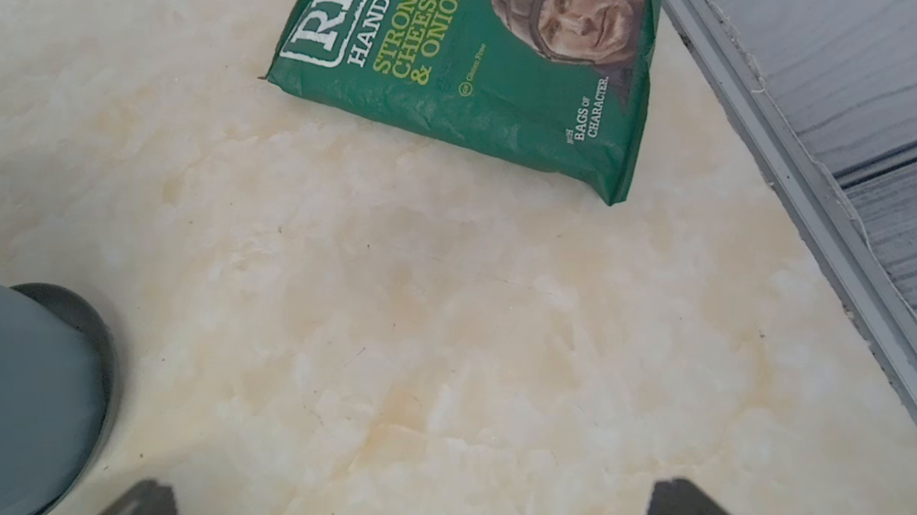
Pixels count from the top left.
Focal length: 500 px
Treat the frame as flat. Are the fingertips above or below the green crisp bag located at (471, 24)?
below
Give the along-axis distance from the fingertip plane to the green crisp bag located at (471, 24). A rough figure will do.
11 inches
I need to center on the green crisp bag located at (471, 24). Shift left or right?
right
